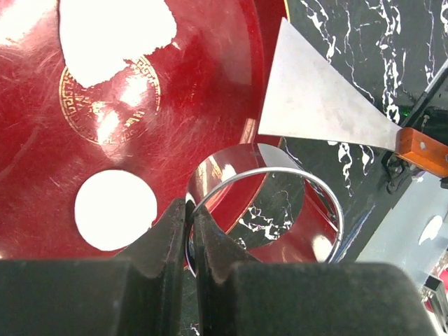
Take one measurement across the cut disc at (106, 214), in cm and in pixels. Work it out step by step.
Physical span ~ 6.1 cm
Edges: (82, 236), (143, 181)
Apparent span = sqrt((143 - 82)**2 + (236 - 181)**2) = 82 px
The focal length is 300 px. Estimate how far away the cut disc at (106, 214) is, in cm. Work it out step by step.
Depth = focal length * physical span / apparent span = 300 * 6.1 / 82 = 22.3 cm
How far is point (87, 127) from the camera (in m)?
0.205
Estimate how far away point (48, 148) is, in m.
0.195
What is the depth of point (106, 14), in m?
0.189
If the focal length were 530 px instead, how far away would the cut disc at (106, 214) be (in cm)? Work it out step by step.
Depth = focal length * physical span / apparent span = 530 * 6.1 / 82 = 39.4 cm
